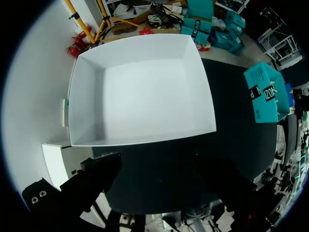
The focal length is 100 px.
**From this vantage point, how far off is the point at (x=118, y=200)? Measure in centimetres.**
32.2

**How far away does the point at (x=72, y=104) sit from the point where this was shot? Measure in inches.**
8.9

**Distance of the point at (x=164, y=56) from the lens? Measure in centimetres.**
34.5

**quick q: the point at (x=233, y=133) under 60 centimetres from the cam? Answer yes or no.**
Yes

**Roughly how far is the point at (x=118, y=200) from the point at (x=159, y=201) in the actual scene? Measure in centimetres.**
18.2

